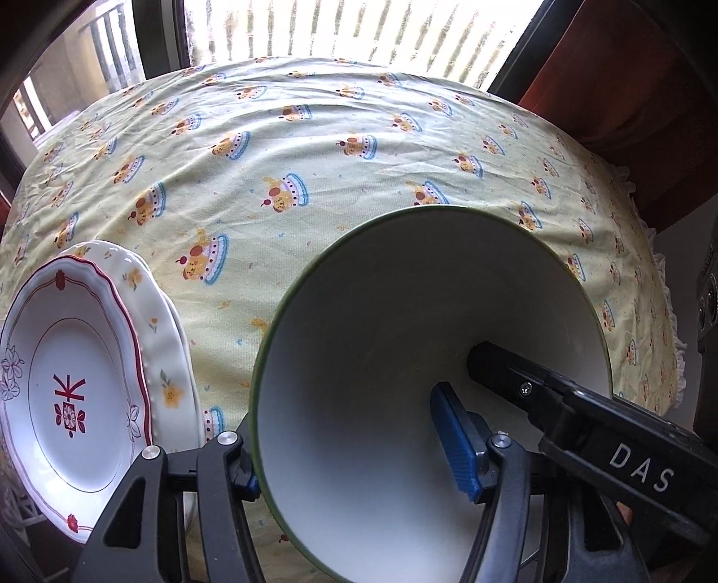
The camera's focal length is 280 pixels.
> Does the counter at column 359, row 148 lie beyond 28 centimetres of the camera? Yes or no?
no
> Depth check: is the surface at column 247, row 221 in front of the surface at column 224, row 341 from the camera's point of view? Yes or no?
no
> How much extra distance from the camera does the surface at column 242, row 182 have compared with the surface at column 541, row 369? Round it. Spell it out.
nine centimetres
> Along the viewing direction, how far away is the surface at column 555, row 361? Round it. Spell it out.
ten centimetres
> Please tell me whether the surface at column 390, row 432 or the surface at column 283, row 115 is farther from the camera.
the surface at column 283, row 115
